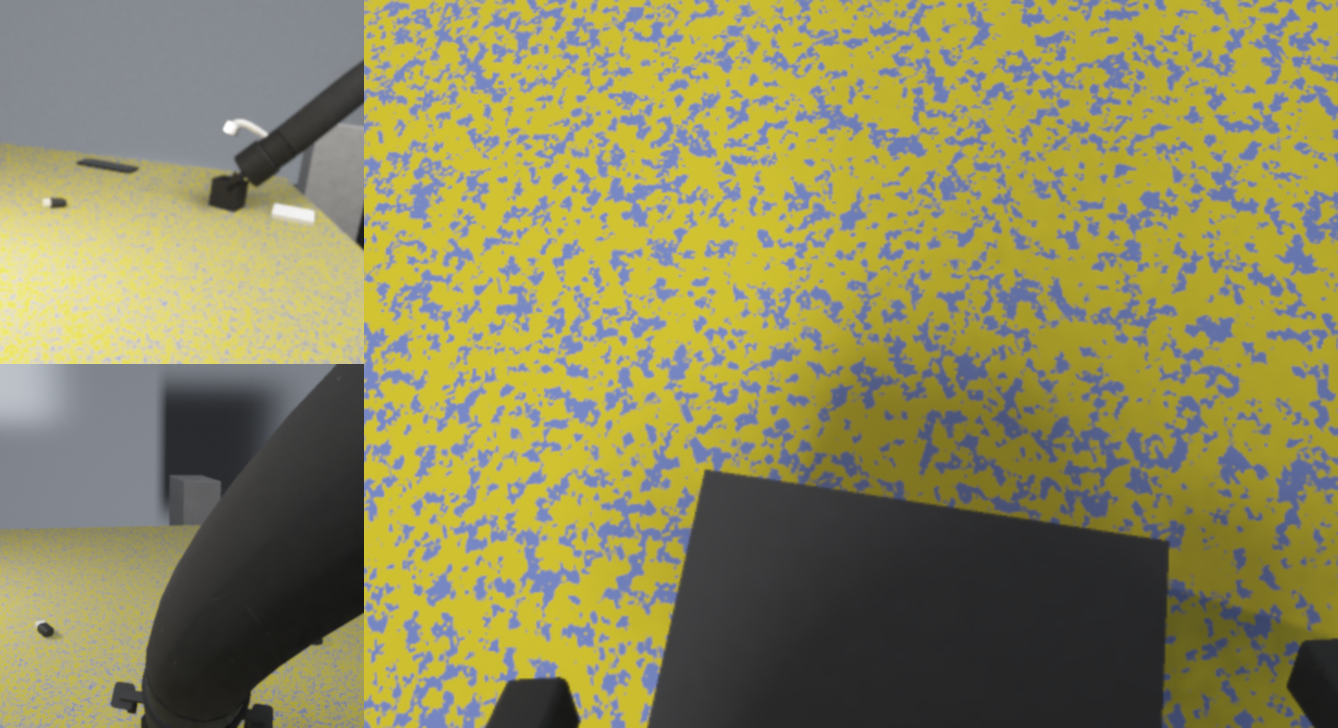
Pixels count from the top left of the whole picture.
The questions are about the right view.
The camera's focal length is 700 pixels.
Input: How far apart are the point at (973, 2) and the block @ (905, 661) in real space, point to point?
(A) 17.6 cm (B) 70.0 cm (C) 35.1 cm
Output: A
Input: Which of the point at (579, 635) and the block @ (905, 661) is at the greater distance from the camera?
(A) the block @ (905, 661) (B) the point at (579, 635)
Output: B
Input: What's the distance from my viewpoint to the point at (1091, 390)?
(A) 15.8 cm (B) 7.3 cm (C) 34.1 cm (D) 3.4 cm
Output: A
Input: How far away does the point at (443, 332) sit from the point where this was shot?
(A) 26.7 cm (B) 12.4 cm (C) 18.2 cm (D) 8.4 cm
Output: C
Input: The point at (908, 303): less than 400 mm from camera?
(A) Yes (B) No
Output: A
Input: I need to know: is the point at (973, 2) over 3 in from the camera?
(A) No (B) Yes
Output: B
